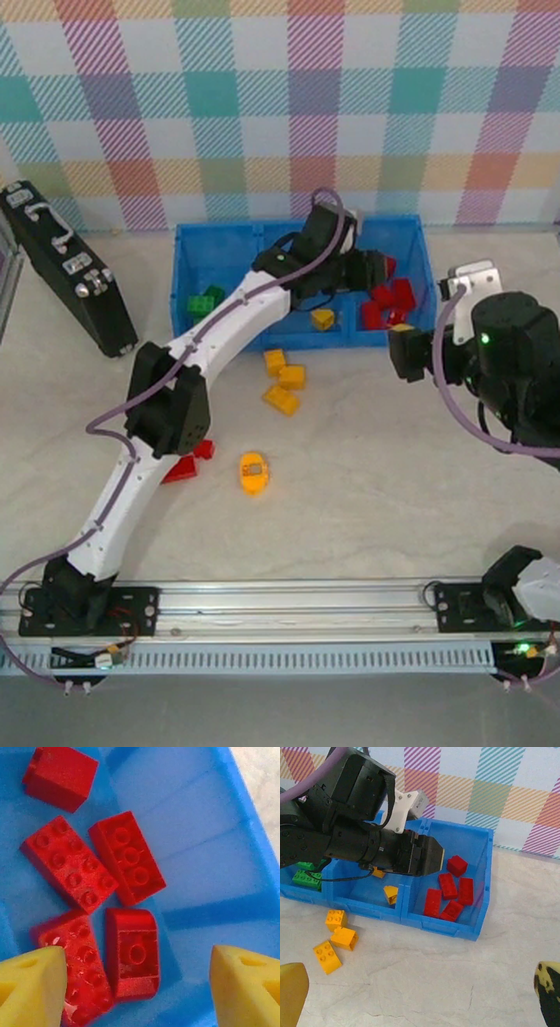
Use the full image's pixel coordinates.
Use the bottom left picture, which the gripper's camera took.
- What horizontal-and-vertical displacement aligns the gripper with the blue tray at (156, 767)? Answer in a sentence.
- To aim the arm at the blue tray at (156, 767), jog it 0.014 meters right and 0.021 meters up.
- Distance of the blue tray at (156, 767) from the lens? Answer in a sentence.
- In this image, the depth of the blue tray at (156, 767) is roughly 0.222 meters.
